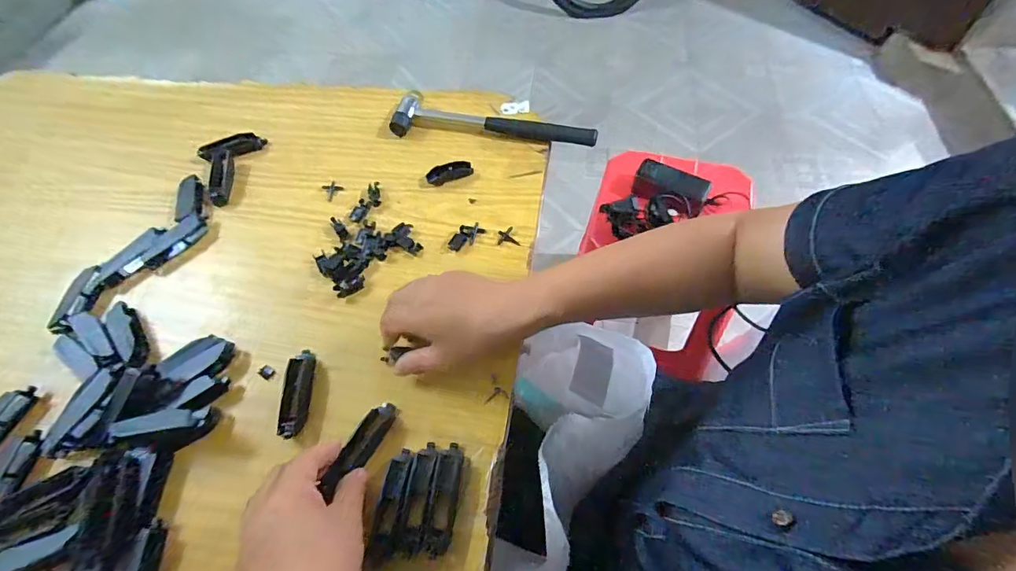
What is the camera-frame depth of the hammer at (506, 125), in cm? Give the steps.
Edges: (390, 120), (598, 130)
Physical span across the line of sight ≈ 24.4 cm
Span in pixels = √((598 - 390)² + (130 - 120)²) = 208 px
Focal length ≈ 440 px
Depth = focal length × physical span / span in pixels = 440 × 24.4 / 208 = 51.6 cm
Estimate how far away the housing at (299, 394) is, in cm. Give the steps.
Edges: (303, 350), (289, 439)
Physical span across the line of sight ≈ 7.5 cm
Span in pixels = √((303 - 289)² + (439 - 350)²) = 90 px
Depth = focal length × physical span / span in pixels = 440 × 7.5 / 90 = 36.7 cm
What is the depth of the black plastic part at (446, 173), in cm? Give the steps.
Edges: (425, 180), (471, 165)
Physical span across the line of sight ≈ 5.3 cm
Span in pixels = √((471 - 425)² + (180 - 165)²) = 48 px
Depth = focal length × physical span / span in pixels = 440 × 5.3 / 48 = 48.6 cm
